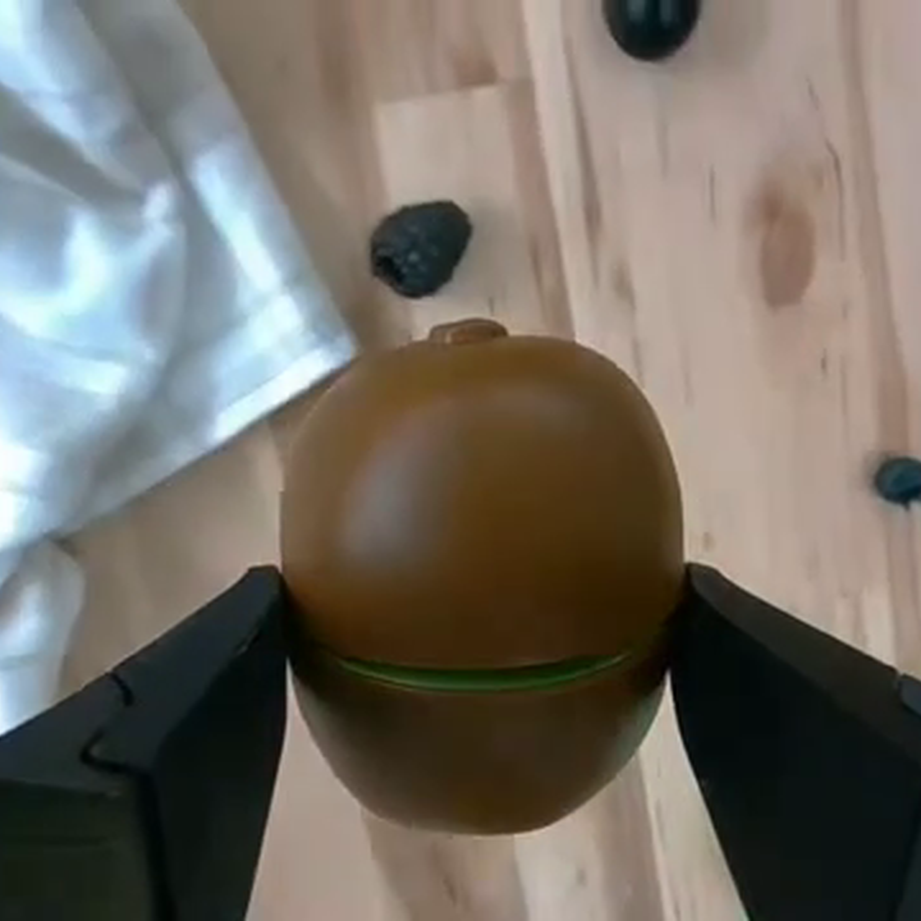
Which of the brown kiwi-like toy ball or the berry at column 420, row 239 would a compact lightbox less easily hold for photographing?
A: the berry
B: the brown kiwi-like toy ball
B
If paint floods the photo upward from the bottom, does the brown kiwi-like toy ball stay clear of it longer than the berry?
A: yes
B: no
B
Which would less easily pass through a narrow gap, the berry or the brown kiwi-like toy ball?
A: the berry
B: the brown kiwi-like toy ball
B
